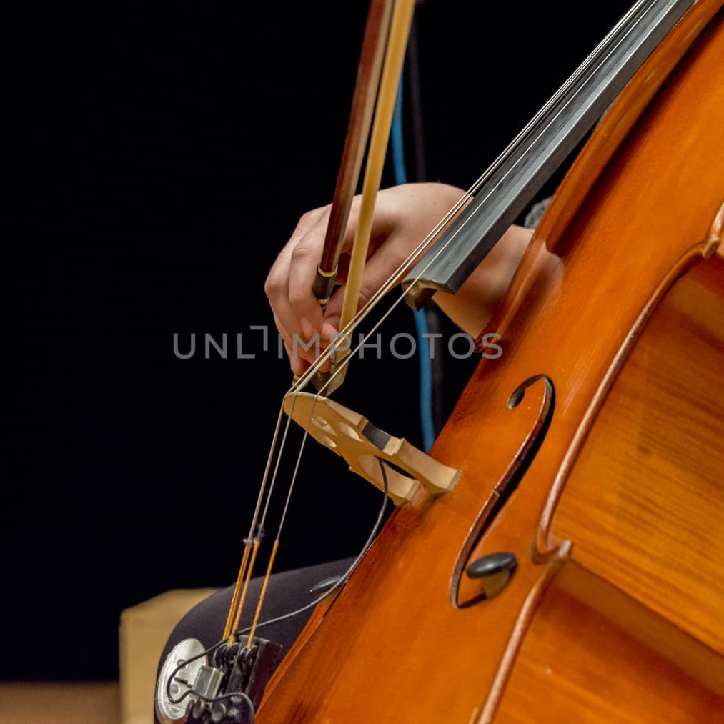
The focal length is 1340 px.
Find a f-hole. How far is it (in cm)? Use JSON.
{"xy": [506, 479], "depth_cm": 74.8}
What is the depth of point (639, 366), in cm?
74.2
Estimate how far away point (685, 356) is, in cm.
75.1
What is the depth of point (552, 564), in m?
0.675
